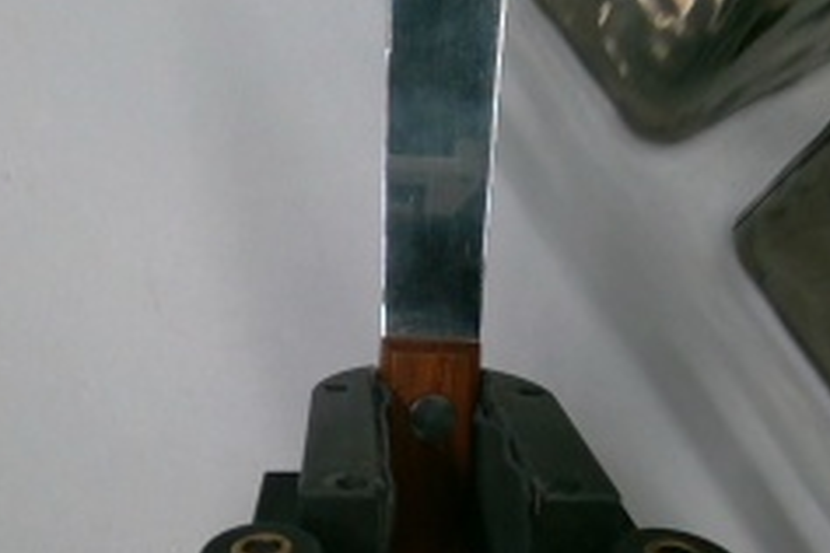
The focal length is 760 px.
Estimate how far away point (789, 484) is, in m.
0.148
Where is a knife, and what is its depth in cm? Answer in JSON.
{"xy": [439, 61], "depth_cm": 8.7}
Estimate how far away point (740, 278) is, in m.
0.159
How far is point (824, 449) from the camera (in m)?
0.149
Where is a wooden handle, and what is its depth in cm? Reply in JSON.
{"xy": [429, 369], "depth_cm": 9.4}
